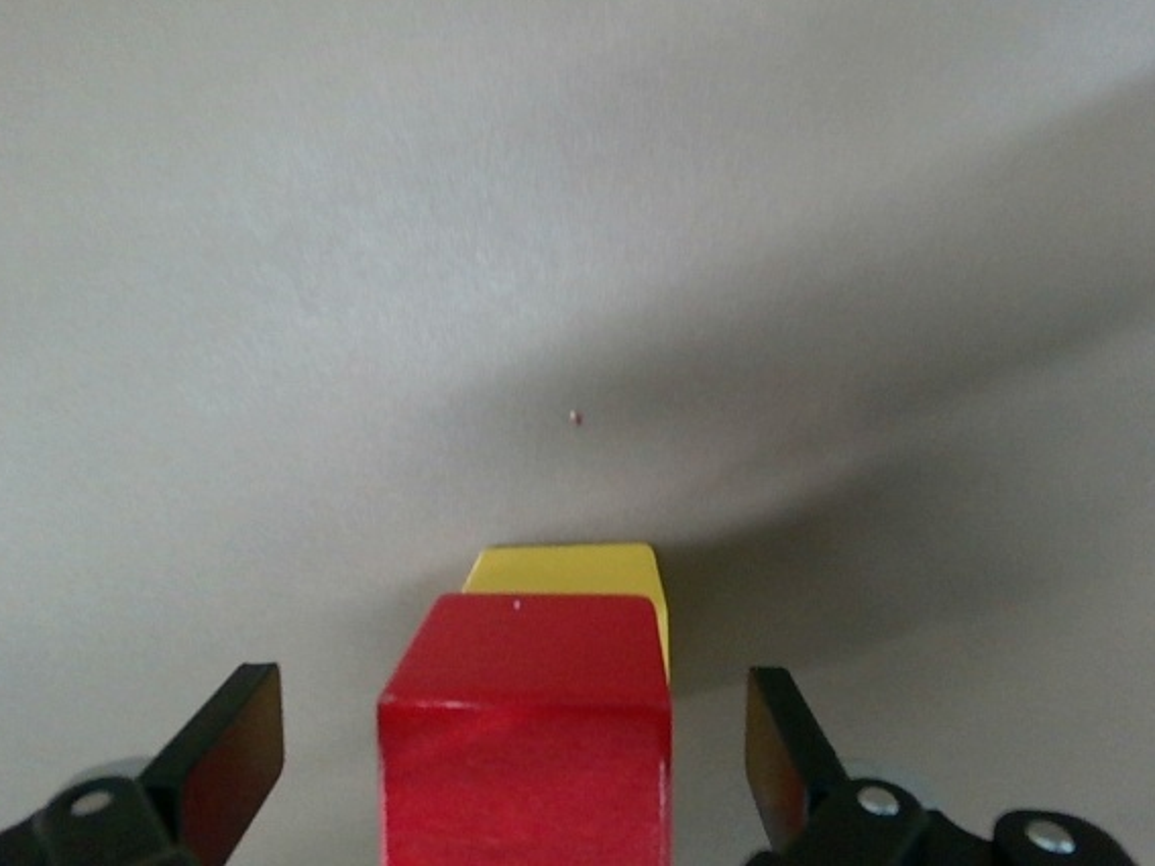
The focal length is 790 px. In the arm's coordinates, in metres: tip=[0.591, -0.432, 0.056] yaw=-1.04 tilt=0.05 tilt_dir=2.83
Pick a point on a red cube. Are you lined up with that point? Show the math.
Red cube: at (522, 724)
Where the gripper would land: (517, 684)
Gap right in the picture: about 0.005 m
Gap up in the picture: about 0.010 m (as if seen from straight overhead; perspective puts the point's pixel below the landing spot)
Picture right, in the arm's axes = (cos(yaw), sin(yaw)) = (cos(-1.04), sin(-1.04)) = (0.506, -0.862)
Picture up, in the arm's axes = (-sin(yaw), cos(yaw)) = (0.862, 0.506)
Move = gap right * picture right + gap up * picture up = 0.005 * (0.506, -0.862) + 0.010 * (0.862, 0.506) = (0.011, 0.001) m
Goal = tip + move = (0.591, -0.432) + (0.011, 0.001) = (0.602, -0.431) m
Length of the move = sqrt(0.011^2 + 0.001^2) = 0.011 m
Lined up (within 0.02 m)? 0.011 < 0.02, so yes
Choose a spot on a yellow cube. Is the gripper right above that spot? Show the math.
Yellow cube: at (581, 567)
Where the gripper would land: (517, 684)
Gap right in the picture: about 0.012 m
Gap up in the picture: about 0.005 m
Picture right, in the arm's axes = (cos(yaw), sin(yaw)) = (cos(-1.04), sin(-1.04)) = (0.506, -0.862)
Picture up, in the arm's axes = (-sin(yaw), cos(yaw)) = (0.862, 0.506)
Move = gap right * picture right + gap up * picture up = 0.012 * (0.506, -0.862) + 0.005 * (0.862, 0.506) = (0.010, -0.008) m
Goal = tip + move = (0.591, -0.432) + (0.010, -0.008) = (0.601, -0.440) m
Length of the move = sqrt(0.010^2 + (-0.008)^2) = 0.013 m
Lined up (within 0.02 m)? 0.013 < 0.02, so yes
